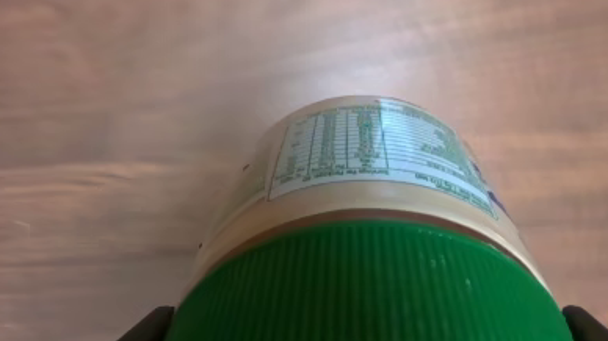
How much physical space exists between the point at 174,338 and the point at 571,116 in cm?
43.5

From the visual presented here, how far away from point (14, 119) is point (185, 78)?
5.04 inches

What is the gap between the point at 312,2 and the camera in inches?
15.92

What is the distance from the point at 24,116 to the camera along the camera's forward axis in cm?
40.1

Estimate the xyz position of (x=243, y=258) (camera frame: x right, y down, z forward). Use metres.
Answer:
(-0.008, 0.012, 0.071)

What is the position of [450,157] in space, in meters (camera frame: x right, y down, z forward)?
(0.027, -0.002, 0.091)

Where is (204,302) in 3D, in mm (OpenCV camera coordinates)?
(-13, 18, 70)

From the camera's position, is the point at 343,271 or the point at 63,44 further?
the point at 63,44

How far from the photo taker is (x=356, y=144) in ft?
0.290

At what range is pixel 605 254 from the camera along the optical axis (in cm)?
42.9

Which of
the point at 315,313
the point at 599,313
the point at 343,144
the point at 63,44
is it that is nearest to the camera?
the point at 315,313

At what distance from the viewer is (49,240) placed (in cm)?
40.8

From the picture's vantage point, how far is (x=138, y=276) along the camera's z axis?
41.3 centimetres

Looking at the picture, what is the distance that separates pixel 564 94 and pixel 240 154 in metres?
0.280

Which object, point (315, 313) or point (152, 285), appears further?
point (152, 285)

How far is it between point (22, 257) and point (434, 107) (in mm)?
341

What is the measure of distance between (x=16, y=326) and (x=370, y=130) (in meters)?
0.412

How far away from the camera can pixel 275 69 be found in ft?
1.334

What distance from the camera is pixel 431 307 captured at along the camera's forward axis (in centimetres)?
5.7

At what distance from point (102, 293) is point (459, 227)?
395 millimetres

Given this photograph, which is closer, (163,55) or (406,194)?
(406,194)

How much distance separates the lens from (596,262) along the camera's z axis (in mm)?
429

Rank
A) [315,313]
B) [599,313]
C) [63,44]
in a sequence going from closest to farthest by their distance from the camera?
[315,313] → [63,44] → [599,313]
